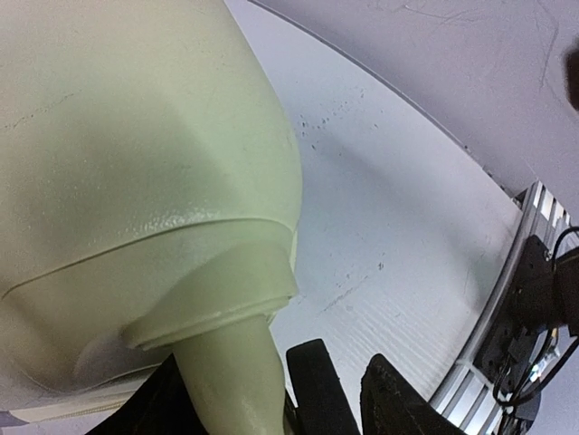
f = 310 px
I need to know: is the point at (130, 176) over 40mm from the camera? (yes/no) yes
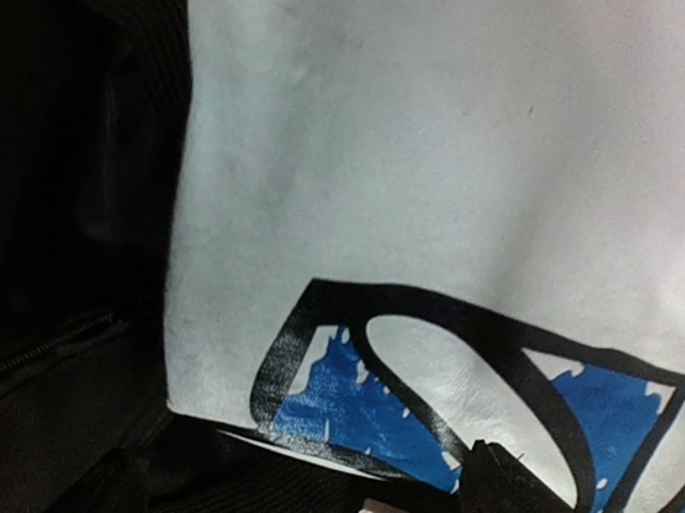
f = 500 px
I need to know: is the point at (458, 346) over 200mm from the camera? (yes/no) no
